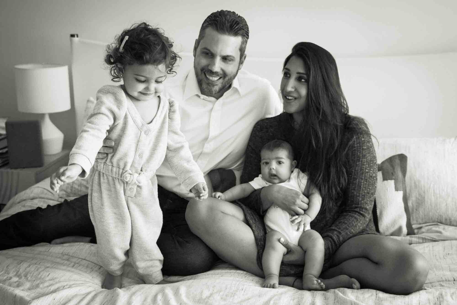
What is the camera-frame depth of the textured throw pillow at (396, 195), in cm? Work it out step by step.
Edges: (390, 156), (397, 236)
True size parallel to the image plane ≈ 34.3 cm
Size in the image = √((397 − 390)² + (236 − 156)²) = 80 px
Focal length ≈ 470 px
Distance from the camera = focal length × true size ÷ size in the image = 470 × 34.3 ÷ 80 = 201.5 cm
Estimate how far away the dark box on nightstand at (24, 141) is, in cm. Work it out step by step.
Edges: (24, 120), (24, 168)
True size parallel to the image plane ≈ 26.2 cm
Size in the image = 168 − 120 = 48 px
Distance from the camera = focal length × true size ÷ size in the image = 470 × 26.2 ÷ 48 = 256.5 cm
